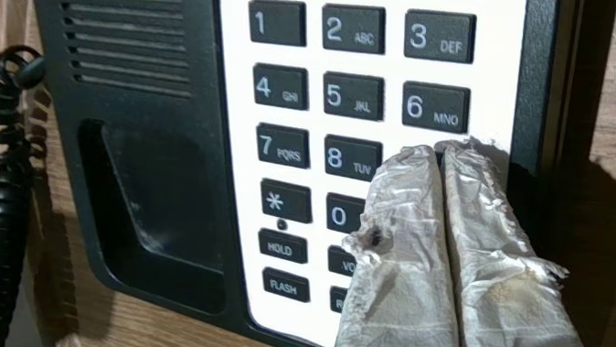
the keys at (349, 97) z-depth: 14cm
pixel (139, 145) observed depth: 19cm
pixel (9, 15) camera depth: 25cm
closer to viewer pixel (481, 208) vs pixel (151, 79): pixel (481, 208)
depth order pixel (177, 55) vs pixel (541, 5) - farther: pixel (177, 55)
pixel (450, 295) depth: 9cm
